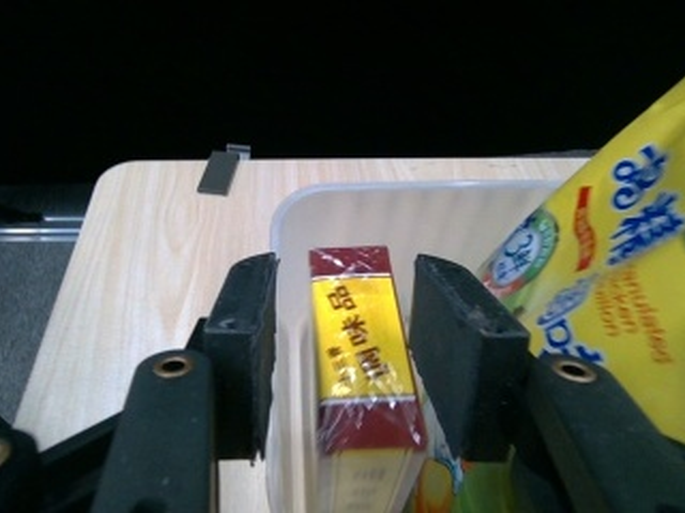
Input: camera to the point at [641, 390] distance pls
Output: 11.1 centimeters from the camera.
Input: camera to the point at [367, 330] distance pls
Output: 10.5 centimeters from the camera.
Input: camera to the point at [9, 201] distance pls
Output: 108.1 centimeters from the camera.
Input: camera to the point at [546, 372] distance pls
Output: 7.0 centimeters from the camera.
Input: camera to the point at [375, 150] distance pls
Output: 90.6 centimeters from the camera.
